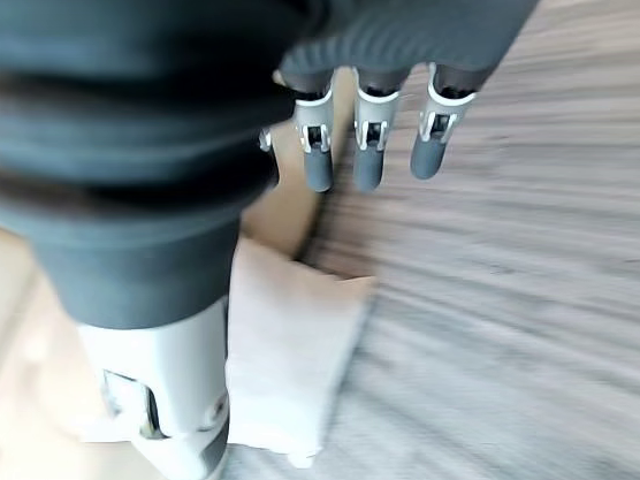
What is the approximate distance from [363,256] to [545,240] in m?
0.328

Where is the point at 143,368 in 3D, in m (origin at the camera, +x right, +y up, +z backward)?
(-0.033, -0.024, -0.064)

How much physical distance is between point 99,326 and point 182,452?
0.177ft

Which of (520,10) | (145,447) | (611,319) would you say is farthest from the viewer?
(611,319)

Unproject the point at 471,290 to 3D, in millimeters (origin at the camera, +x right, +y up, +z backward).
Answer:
(259, -88, -635)

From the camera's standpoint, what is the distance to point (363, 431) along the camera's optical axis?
64.8cm

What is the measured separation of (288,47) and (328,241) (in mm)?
802

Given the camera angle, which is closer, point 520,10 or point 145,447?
point 520,10

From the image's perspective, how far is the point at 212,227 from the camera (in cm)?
6.1

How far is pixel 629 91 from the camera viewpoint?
63.0 centimetres

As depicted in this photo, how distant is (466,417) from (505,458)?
0.232 ft

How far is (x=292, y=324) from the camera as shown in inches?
24.44

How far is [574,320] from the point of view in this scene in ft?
1.788

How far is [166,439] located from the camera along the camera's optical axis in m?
0.080

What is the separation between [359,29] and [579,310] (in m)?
0.619

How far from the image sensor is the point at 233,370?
1.861 ft

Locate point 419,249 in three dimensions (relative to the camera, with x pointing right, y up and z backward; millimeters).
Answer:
(195, -19, -723)

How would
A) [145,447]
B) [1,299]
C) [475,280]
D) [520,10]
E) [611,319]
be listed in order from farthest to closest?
[1,299] > [475,280] > [611,319] > [145,447] > [520,10]

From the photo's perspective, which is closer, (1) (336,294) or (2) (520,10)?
(2) (520,10)

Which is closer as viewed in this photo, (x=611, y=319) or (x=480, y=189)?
(x=611, y=319)

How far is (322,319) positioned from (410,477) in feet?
0.955

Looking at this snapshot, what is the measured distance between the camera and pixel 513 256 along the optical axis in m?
0.627

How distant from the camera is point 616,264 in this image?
547 millimetres
